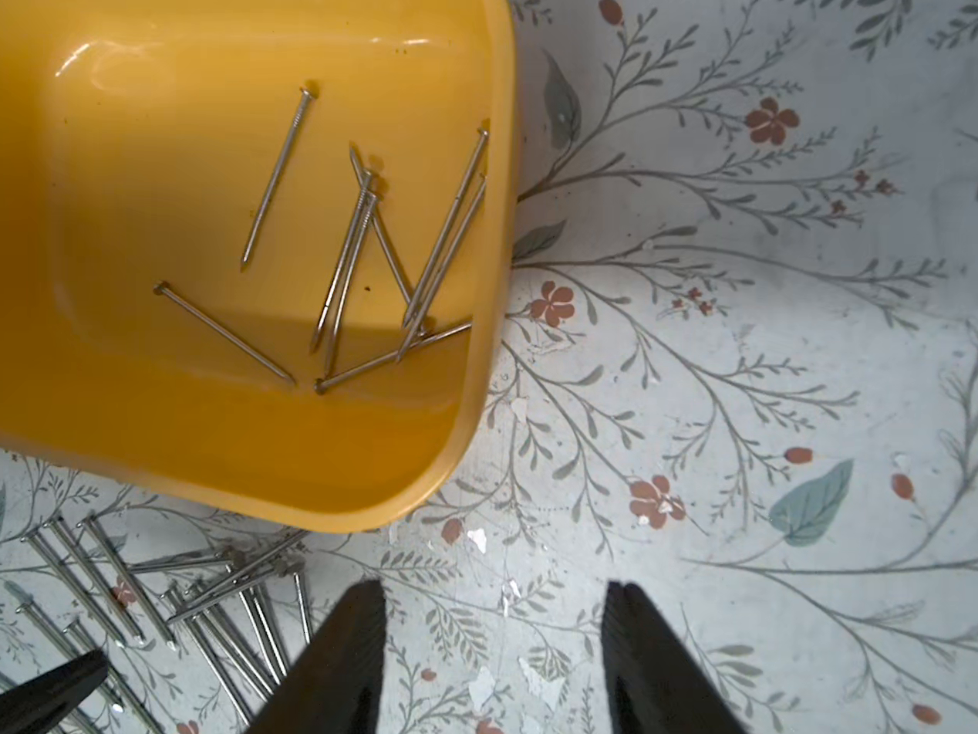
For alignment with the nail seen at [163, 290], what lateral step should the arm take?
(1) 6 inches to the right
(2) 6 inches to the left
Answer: 2
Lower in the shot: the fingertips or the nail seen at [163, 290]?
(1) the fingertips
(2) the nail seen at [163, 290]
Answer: 1
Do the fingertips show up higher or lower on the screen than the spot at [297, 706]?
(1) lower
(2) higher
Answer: 2
